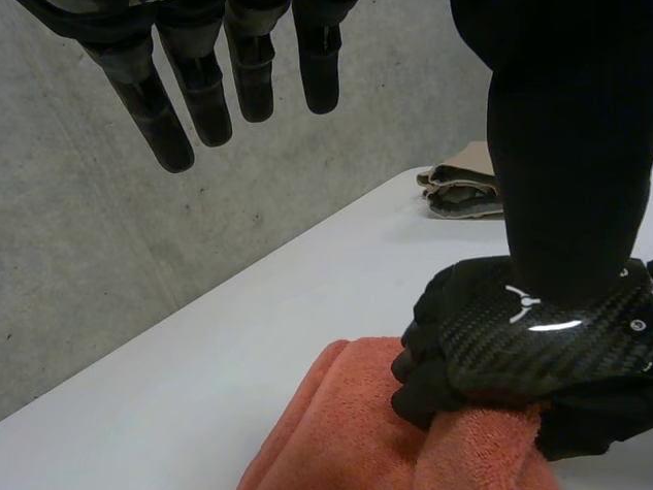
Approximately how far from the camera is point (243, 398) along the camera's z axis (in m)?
0.42

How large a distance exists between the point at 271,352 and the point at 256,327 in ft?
0.25

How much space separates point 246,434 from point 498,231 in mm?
411

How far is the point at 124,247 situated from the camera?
0.64 m

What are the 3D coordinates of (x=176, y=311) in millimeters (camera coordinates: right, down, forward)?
(-260, 115, 702)

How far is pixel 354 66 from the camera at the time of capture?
0.89 meters

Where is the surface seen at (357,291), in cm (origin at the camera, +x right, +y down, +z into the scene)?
(4.1, 6.2, 53.7)

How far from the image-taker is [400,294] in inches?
19.45

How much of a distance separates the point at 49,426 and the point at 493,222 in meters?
0.65

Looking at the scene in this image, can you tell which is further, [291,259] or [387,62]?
[387,62]

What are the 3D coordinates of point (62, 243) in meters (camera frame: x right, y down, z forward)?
(-0.387, -0.001, 0.591)

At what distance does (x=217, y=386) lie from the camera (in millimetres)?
453

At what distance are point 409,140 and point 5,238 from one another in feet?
2.76

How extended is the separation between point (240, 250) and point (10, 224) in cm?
34.8

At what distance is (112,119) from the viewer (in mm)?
616

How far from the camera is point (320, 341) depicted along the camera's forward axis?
461 mm

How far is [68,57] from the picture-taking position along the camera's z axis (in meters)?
0.57

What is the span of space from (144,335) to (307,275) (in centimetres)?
28.4

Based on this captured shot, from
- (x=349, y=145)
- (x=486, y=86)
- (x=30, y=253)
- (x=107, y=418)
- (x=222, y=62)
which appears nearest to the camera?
(x=107, y=418)

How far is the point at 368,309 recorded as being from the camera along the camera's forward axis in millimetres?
486

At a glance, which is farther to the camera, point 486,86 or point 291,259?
point 486,86

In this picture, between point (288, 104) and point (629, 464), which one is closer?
point (629, 464)

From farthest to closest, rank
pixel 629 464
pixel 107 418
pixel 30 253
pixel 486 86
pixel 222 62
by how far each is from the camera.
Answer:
pixel 486 86
pixel 222 62
pixel 30 253
pixel 107 418
pixel 629 464
